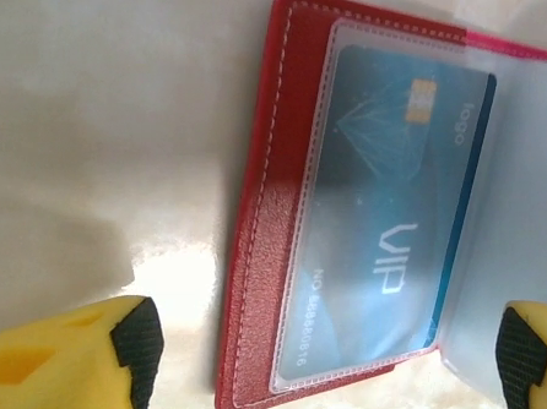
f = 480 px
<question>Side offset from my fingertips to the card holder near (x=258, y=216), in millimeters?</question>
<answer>left: 16</answer>
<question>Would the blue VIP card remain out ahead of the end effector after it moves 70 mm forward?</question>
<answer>Nope.</answer>
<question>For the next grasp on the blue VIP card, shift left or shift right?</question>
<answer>right</answer>
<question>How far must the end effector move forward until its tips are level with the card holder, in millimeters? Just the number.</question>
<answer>21</answer>
